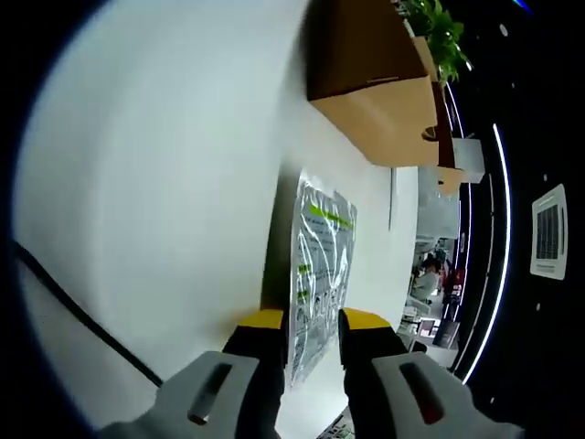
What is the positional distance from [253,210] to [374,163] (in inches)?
7.81

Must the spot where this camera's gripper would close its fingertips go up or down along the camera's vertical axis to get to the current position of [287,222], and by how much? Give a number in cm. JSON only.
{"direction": "up", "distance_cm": 5.6}

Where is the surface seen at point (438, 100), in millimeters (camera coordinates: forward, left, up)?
(296, -302, 281)

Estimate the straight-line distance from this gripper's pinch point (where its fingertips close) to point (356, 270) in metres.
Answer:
0.12

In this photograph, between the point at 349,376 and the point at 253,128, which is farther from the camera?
the point at 253,128

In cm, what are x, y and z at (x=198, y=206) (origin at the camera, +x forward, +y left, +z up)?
(8.3, 5.2, 0.8)

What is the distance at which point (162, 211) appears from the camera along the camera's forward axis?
68 millimetres

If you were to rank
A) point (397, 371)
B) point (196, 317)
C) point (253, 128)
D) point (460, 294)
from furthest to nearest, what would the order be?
point (460, 294) → point (253, 128) → point (196, 317) → point (397, 371)

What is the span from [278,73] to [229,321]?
0.17 metres

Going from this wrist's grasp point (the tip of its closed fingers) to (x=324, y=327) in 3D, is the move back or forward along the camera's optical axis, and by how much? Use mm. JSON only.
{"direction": "forward", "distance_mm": 23}

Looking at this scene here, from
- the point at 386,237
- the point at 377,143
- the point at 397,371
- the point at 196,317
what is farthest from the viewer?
the point at 386,237

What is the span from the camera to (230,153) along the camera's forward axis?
3.73 inches

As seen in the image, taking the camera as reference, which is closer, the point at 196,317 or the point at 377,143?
the point at 196,317

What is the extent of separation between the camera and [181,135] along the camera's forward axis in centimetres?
7.1

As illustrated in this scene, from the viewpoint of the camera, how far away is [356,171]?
21.3cm

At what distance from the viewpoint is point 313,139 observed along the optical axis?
0.485ft

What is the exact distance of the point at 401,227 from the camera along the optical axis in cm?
45.5

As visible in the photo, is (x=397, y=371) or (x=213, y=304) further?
(x=213, y=304)

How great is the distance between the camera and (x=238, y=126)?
96mm

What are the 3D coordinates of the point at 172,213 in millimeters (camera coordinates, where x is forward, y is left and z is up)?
(73, 61, 4)

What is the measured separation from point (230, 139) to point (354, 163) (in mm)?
151

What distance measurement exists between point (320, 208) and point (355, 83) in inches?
3.71

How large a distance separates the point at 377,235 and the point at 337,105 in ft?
0.70

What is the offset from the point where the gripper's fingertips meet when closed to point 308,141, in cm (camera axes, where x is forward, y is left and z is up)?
(1.6, 1.0, 12.0)

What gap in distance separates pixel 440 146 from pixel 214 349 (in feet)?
1.52

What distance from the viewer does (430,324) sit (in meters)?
2.55

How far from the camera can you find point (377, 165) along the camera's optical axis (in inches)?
10.83
